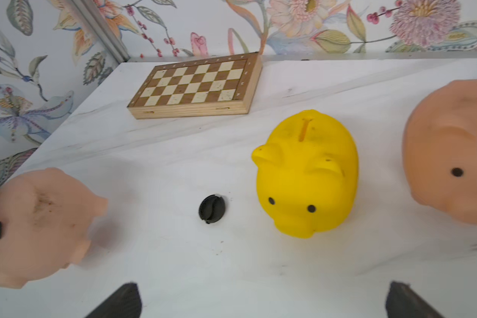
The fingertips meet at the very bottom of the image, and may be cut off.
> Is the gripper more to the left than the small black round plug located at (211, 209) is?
No.
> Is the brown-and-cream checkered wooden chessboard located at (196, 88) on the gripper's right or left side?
Left, as far as I can tell.
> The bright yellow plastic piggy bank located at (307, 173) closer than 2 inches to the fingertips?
No.
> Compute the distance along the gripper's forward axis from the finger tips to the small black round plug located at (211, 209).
Looks like 201 millimeters.
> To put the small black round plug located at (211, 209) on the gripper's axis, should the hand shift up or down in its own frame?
It's down.
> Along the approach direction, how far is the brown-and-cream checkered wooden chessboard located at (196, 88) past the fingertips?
I'd say 394 millimeters.
